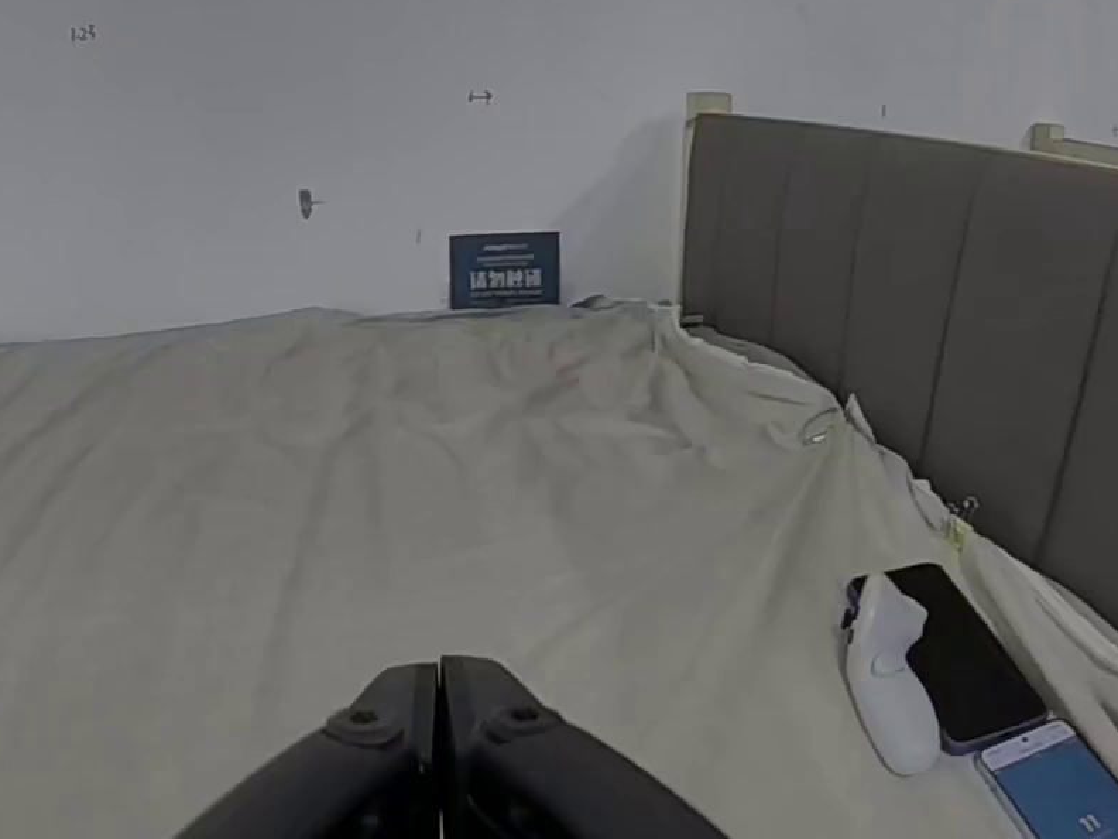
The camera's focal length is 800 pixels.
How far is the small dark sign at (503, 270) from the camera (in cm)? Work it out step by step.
Actual size ≈ 17.4 cm
Edges: (451, 273), (558, 268)
Size in pixels = √((558 − 451)² + (273 − 268)²) = 107 px
Depth = focal length × actual size / size in pixels = 800 × 17.4 / 107 = 130.1 cm
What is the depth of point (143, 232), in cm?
118.8
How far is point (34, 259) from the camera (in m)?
1.17
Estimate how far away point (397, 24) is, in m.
1.16
